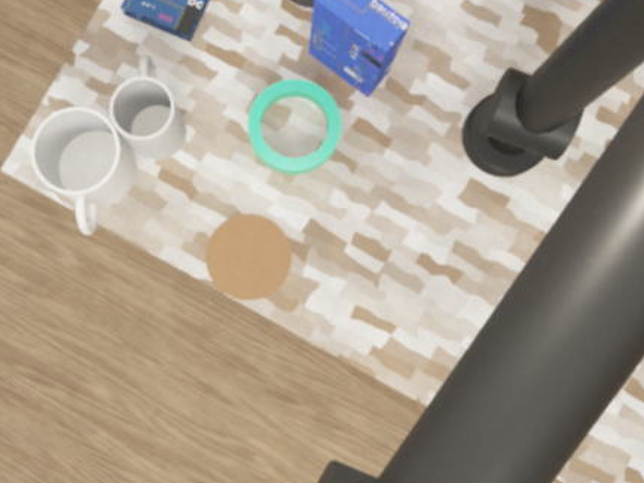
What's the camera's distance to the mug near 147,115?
36.1 inches
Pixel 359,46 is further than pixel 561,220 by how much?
19.1 inches
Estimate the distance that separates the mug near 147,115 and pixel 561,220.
26.6 inches
